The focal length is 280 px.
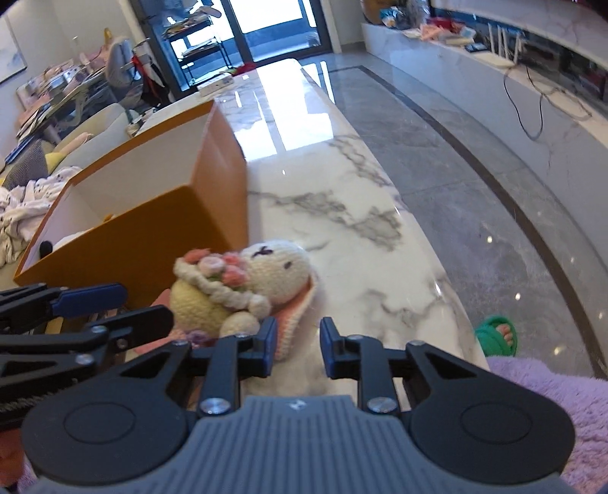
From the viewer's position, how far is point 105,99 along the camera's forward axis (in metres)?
1.752

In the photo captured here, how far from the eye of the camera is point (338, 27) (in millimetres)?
2014

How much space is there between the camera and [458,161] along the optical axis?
2.924ft

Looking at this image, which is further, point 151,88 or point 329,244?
point 151,88

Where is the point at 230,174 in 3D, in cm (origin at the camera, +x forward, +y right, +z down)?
(29.7, -7.7, -9.0)

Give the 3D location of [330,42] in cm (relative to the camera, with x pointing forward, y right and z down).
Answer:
(221.7, 29.6, -211.5)

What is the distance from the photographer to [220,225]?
224 millimetres

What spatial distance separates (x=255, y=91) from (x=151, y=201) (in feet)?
1.976

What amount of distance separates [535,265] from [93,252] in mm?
912

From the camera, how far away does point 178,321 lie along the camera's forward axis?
7.20 inches

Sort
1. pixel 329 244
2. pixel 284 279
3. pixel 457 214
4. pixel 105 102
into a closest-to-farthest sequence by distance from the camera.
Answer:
pixel 284 279 → pixel 329 244 → pixel 457 214 → pixel 105 102

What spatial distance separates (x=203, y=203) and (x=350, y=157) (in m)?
0.224

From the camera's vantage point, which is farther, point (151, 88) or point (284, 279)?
point (151, 88)

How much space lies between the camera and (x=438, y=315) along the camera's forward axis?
0.666 feet

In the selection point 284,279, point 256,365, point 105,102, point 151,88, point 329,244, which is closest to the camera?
point 256,365

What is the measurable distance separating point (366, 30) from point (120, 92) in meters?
2.060

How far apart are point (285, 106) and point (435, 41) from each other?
122.8 cm

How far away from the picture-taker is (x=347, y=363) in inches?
3.59

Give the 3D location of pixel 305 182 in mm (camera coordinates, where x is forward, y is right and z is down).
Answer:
(344, 7, -91)

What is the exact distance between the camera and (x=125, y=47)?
1325 millimetres

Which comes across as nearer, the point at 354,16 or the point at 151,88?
the point at 151,88

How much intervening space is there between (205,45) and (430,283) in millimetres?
2700

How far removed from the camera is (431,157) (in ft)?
3.077
